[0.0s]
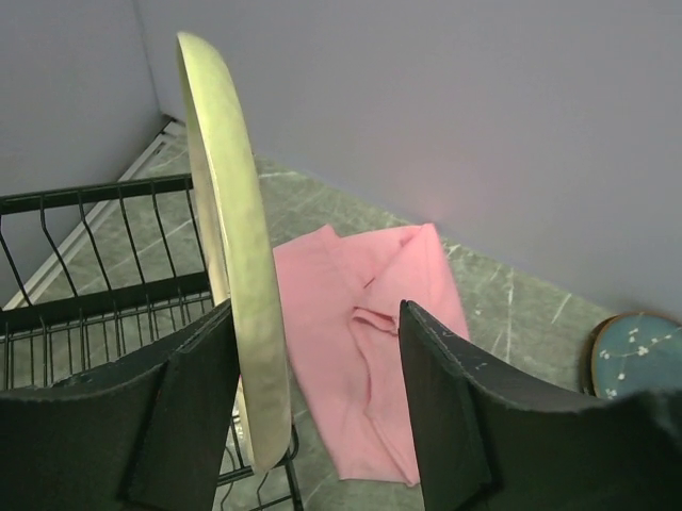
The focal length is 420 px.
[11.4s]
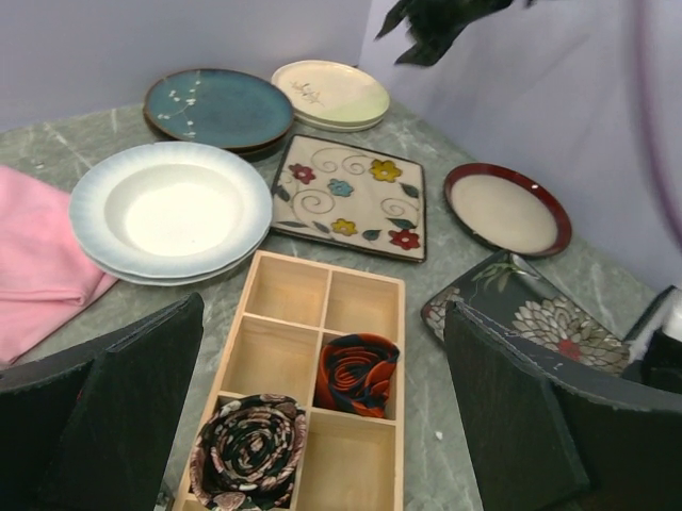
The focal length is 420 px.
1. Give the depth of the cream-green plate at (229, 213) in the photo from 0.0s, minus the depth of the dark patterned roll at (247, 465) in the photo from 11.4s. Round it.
-0.20 metres
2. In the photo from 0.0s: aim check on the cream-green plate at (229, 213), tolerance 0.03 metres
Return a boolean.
false
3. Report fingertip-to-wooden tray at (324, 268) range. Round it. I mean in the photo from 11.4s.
0.29 metres
